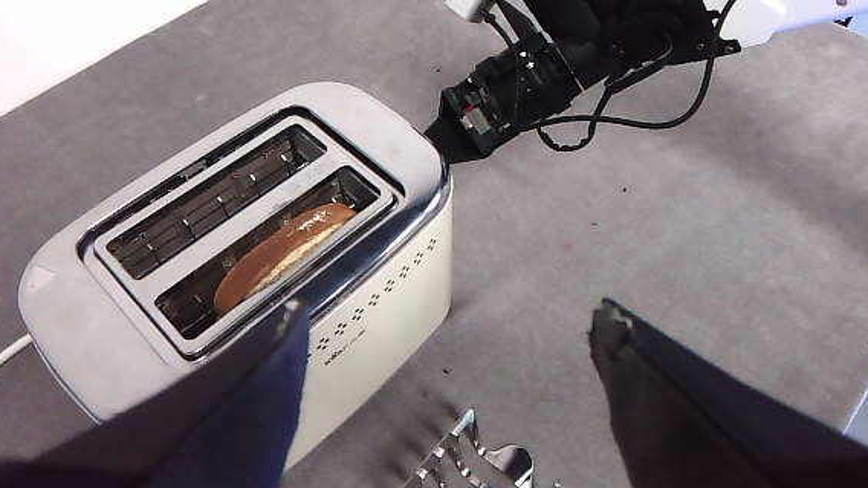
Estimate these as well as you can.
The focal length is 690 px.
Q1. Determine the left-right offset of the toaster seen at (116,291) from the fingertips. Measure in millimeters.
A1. left 189 millimeters

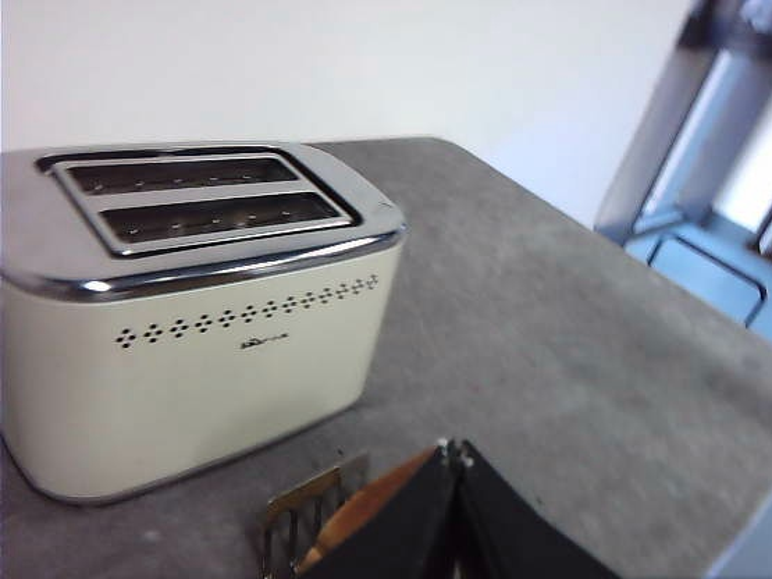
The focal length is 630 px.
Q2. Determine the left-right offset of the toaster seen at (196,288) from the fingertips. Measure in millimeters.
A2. left 137 millimeters

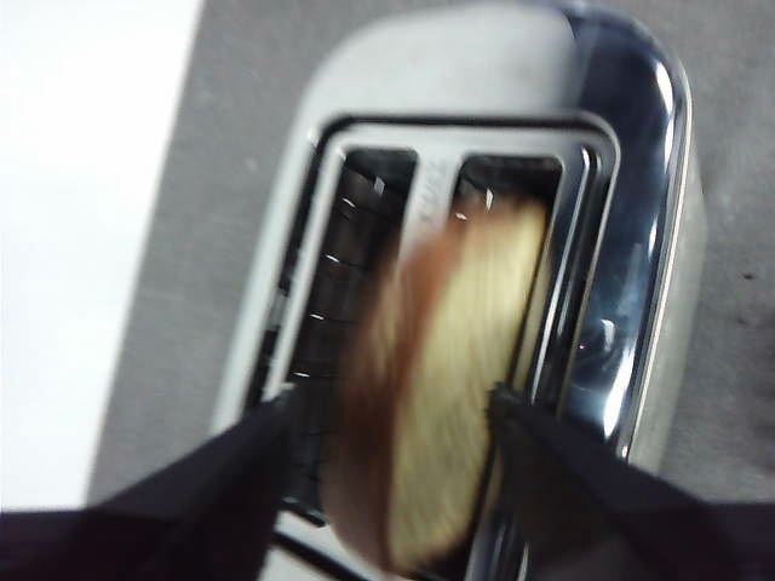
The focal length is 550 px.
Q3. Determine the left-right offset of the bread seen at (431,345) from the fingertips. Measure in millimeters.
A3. right 11 millimeters

